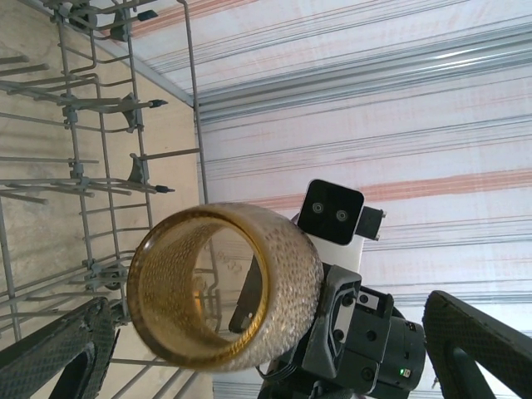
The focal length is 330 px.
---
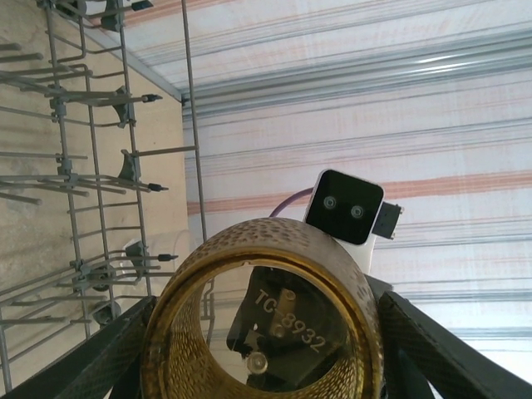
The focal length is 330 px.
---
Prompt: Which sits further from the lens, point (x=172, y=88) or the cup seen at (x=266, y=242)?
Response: point (x=172, y=88)

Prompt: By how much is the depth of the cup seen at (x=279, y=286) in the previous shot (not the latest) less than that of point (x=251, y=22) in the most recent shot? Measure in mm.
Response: 414 mm

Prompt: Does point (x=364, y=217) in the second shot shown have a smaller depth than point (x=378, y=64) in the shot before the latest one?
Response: yes

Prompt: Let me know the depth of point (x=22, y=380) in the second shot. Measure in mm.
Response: approximately 310 mm

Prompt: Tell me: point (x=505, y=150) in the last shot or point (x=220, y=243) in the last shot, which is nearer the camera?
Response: point (x=220, y=243) in the last shot

